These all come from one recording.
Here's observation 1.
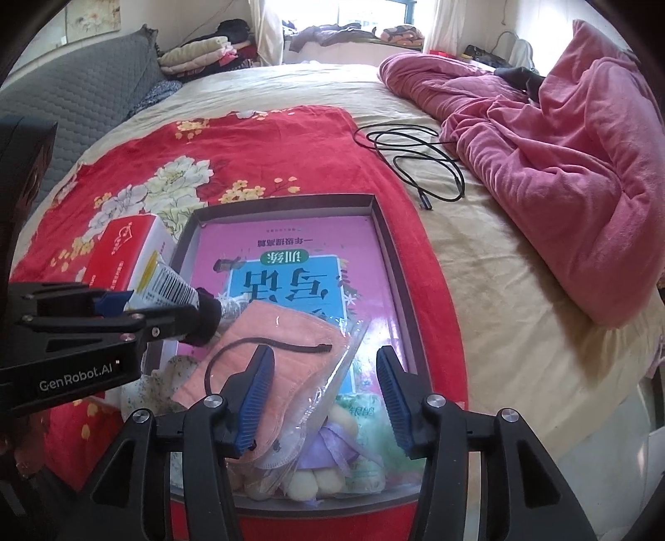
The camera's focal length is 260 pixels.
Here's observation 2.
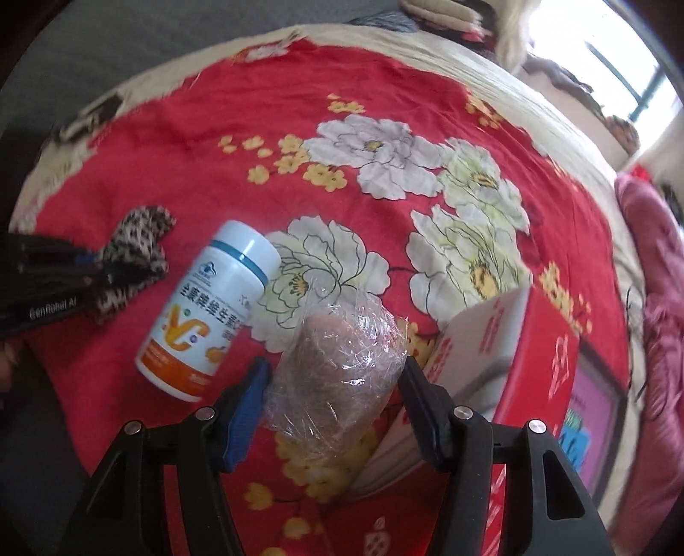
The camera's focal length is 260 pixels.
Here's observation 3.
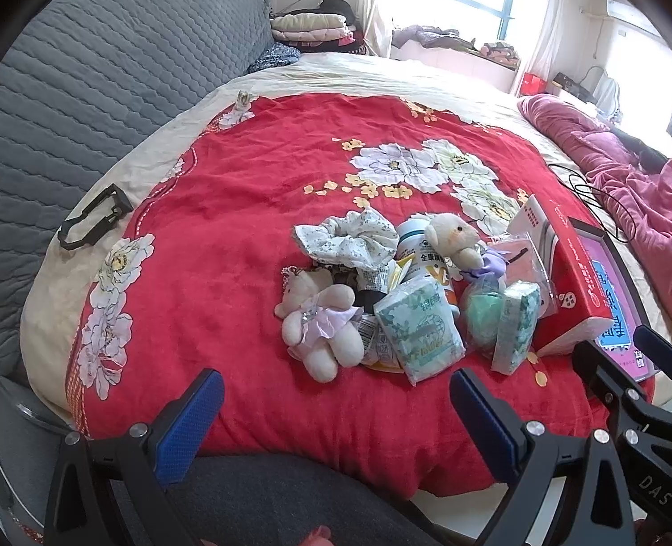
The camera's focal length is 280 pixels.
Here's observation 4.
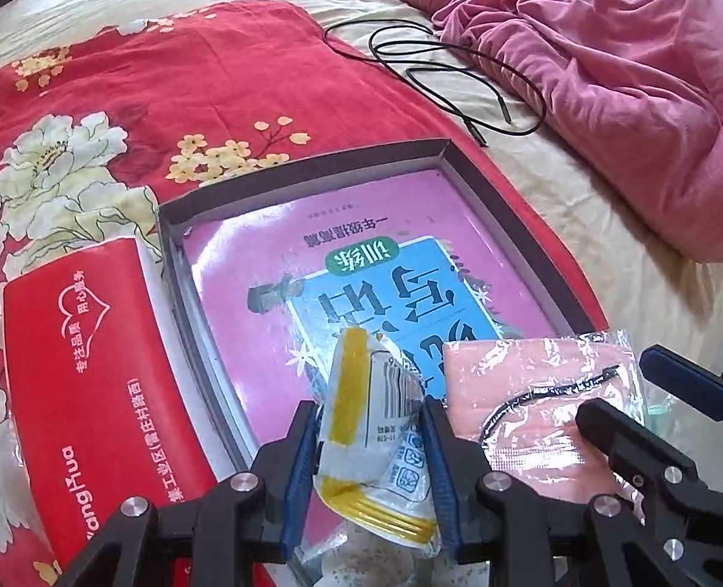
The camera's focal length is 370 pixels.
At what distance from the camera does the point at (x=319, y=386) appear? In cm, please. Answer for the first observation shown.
12 centimetres

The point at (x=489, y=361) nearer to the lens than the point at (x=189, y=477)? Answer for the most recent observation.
No

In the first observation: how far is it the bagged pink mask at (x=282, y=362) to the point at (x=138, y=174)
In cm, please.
54 centimetres

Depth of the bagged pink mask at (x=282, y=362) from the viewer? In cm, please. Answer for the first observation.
13 centimetres

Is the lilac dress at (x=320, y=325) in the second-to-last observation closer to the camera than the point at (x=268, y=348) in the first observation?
No

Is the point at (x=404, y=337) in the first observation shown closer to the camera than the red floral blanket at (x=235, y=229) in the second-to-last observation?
Yes

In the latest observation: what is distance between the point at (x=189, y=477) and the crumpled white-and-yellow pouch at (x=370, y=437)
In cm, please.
6 centimetres

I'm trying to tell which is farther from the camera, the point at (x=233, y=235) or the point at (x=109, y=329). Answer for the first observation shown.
The point at (x=233, y=235)

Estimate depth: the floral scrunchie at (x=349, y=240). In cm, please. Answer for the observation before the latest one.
22 centimetres

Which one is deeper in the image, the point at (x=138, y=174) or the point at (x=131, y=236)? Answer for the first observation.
The point at (x=138, y=174)

